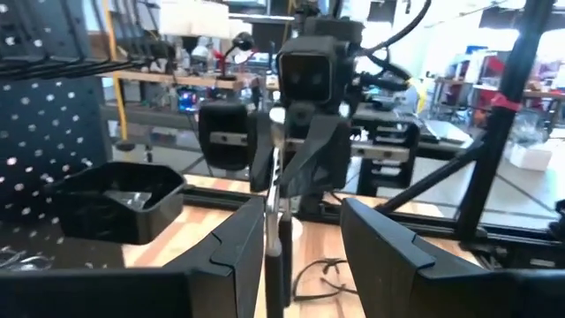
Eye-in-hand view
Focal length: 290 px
<question>Straight-line distance, point (516, 111) to point (214, 27)?
1) 44.1 cm
2) 177.7 cm
3) 22.0 cm
4) 88.6 cm</question>
<answer>2)</answer>
<question>How far off is point (519, 209) from whoever took this picture?
1) 170.0 cm
2) 255.6 cm</question>
<answer>2)</answer>
<question>What depth does the camera see point (516, 111) at?
1) 25.1 cm
2) 55.2 cm</question>
<answer>2)</answer>
